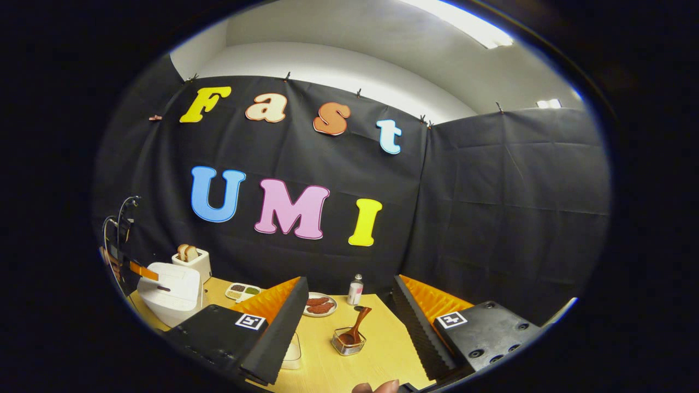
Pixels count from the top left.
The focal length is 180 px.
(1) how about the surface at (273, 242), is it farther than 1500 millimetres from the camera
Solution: No
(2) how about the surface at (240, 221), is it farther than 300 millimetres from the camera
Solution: Yes
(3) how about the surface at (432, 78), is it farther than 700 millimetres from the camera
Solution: Yes
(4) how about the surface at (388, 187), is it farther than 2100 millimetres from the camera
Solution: No
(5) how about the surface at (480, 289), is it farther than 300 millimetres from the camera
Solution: Yes
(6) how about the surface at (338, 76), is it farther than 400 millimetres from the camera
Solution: Yes
